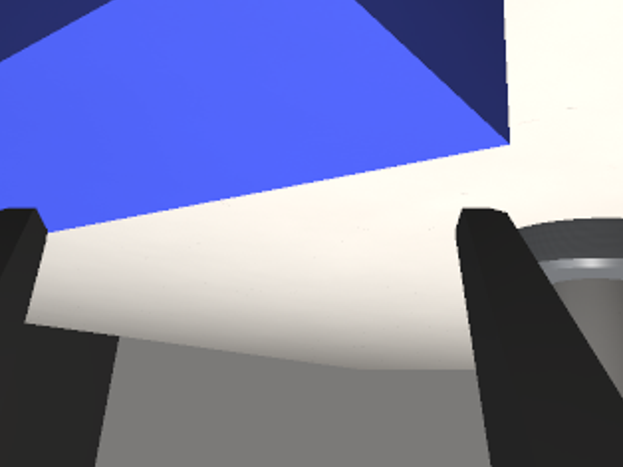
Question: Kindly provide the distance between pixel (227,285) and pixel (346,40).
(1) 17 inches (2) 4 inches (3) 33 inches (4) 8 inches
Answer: (1)

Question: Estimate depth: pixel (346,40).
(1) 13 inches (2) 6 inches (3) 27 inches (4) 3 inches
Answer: (4)

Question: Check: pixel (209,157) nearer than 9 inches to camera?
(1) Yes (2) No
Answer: (1)

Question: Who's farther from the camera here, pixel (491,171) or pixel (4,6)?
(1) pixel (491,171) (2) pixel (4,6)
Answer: (1)

